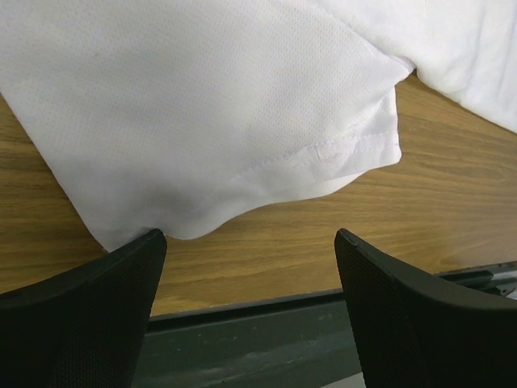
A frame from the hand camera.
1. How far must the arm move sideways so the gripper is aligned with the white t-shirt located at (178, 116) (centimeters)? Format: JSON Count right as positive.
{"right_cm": -2.6}
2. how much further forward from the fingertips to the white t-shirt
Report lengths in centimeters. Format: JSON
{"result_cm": 2.5}
